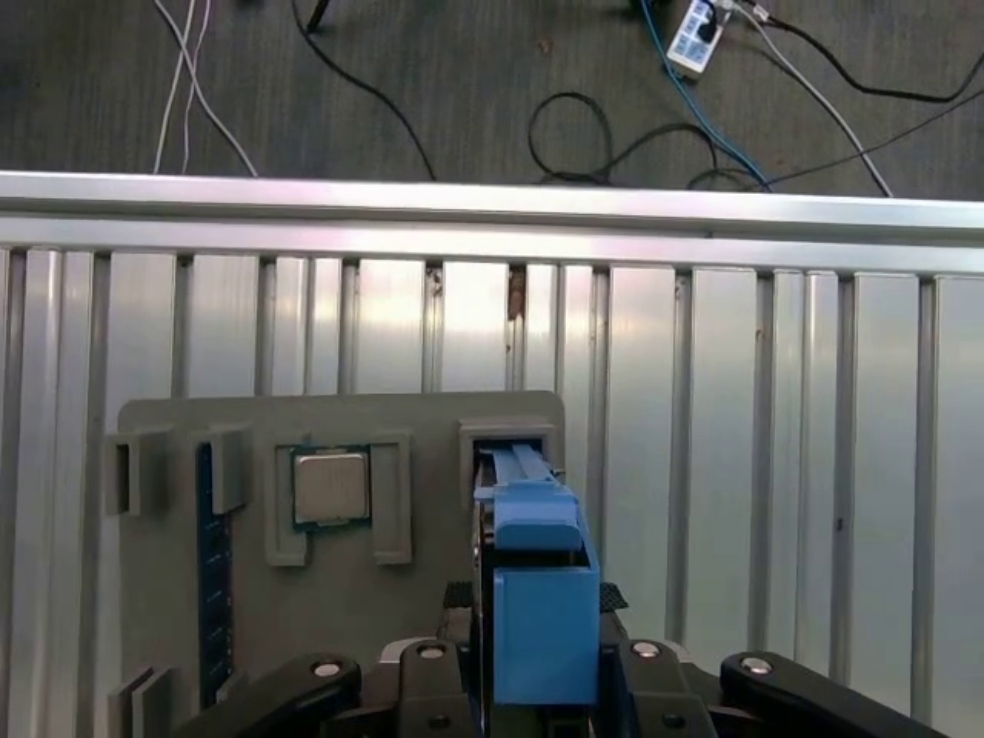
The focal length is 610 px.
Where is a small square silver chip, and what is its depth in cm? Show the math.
Position in the image: (329, 477)
Edge pixels: (331, 451), (331, 525)
Span in the image = 525 - 451 = 74 px
Actual span ≈ 3.3 cm
Distance = focal length · actual span / span in the image = 610 · 3.3 / 74 = 27.2 cm
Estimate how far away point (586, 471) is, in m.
0.29
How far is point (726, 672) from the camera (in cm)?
11.0
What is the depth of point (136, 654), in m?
0.28
